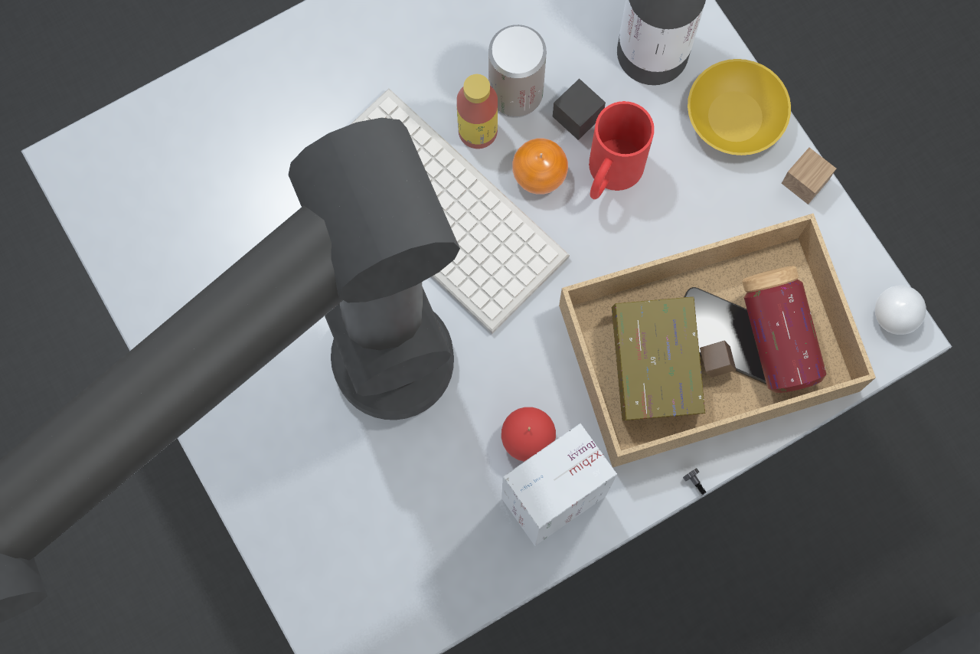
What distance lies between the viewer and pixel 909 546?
7.595 ft

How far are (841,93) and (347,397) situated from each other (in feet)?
3.859

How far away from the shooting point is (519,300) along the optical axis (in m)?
1.756

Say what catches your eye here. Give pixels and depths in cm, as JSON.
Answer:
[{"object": "box", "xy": [658, 358], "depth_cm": 168.5}]

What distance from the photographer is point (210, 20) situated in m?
2.534

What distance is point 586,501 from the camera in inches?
63.09

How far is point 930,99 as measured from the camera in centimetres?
249.7

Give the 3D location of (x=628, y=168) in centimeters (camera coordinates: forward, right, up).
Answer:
(173.4, 15.9, 18.1)

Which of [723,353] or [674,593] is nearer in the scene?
[723,353]

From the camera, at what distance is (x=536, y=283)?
176.1 cm

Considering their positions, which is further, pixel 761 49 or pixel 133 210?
pixel 761 49

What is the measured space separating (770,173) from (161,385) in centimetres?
86.8

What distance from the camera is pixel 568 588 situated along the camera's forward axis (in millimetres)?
2300

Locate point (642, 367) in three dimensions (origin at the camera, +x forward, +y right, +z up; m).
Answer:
(1.684, 0.170, -0.045)

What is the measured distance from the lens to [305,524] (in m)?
1.706

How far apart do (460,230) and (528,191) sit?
3.63 inches

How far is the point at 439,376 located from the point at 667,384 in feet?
0.839

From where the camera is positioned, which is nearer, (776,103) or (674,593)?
(776,103)
